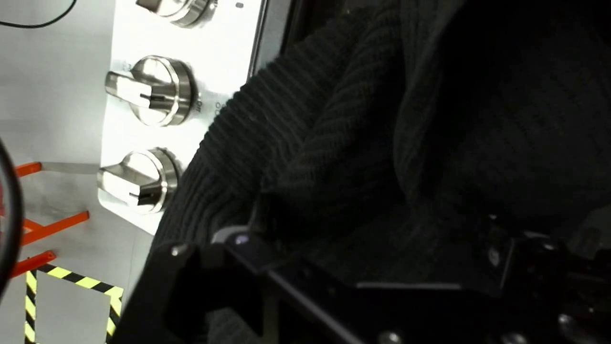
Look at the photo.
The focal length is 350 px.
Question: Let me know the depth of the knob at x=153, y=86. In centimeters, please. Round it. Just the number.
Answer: 22

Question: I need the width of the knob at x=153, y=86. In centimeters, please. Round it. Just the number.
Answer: 6

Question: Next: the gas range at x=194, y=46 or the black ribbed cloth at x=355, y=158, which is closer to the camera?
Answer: black ribbed cloth

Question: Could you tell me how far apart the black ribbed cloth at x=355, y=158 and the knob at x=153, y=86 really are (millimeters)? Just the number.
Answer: 147

